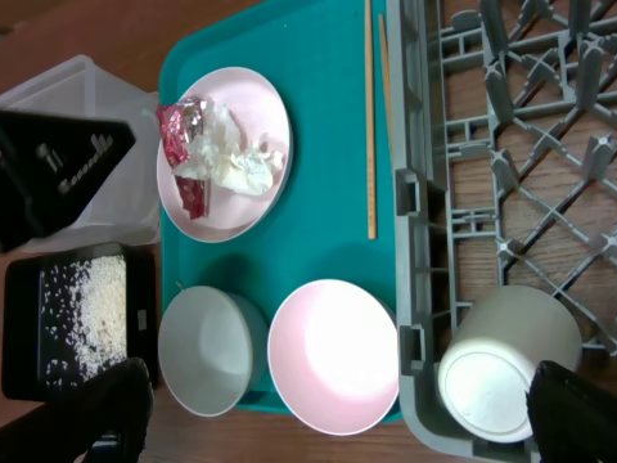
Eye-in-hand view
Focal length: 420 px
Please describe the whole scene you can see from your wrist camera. A teal tray on a brown wooden surface holds two cups or bowls, a pink plate with crumpled wrappers on it, and a thin wooden stick like a chopstick. To the right is a grey rack with a pale cup lying in it, and to the left are a clear plastic container and a black container with white bits inside. Black parts of your gripper show at the edges of the view.
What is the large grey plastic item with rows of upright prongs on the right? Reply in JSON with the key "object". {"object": "dish rack"}
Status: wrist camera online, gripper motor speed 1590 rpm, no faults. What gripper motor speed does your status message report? 1590 rpm
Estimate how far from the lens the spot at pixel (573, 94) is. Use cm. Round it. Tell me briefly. Somewhere near 28 cm.
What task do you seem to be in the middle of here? Clearing dishes into a rack
